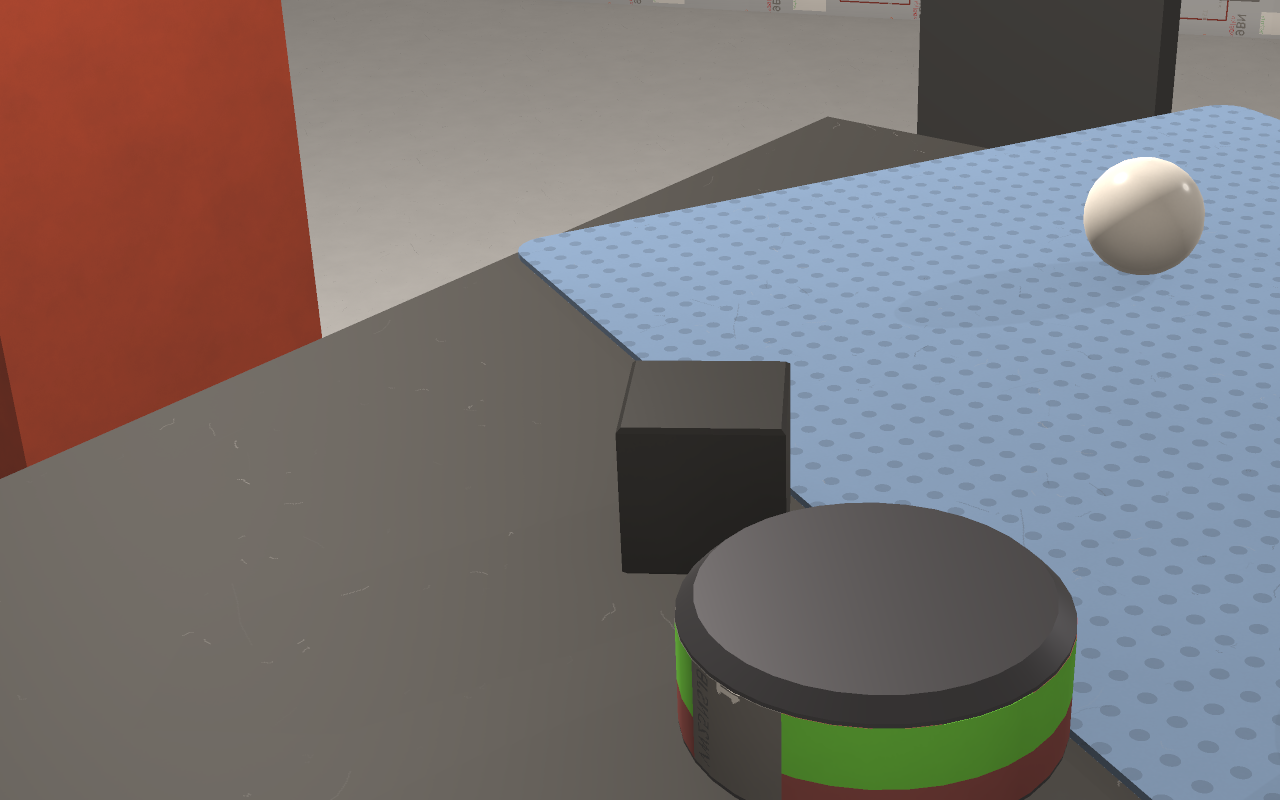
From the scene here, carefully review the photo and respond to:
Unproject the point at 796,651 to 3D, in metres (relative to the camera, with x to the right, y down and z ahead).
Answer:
(0.032, 0.051, 0.377)

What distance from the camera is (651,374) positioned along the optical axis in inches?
19.19

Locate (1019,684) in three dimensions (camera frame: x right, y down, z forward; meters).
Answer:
(0.075, 0.056, 0.368)

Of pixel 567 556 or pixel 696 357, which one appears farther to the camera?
pixel 696 357

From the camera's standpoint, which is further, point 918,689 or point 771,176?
point 771,176

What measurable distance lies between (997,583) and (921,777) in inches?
2.02

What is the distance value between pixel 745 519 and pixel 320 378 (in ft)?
0.60

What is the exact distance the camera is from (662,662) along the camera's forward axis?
44.1cm

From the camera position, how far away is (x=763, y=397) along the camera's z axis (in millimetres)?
472

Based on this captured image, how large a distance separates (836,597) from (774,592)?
0.01 meters

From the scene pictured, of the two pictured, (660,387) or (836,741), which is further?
(660,387)

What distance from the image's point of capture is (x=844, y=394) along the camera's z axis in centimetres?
56.3

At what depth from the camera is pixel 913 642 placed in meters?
0.38

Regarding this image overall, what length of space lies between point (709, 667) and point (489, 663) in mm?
82

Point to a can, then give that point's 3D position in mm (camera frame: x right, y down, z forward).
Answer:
(874, 658), at (47, 52, 374)

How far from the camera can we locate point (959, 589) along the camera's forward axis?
39.6cm

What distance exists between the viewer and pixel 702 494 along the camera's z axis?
0.47 meters

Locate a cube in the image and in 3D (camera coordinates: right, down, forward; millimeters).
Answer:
(699,457), at (15, 14, 460)

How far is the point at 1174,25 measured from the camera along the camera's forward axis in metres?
2.68
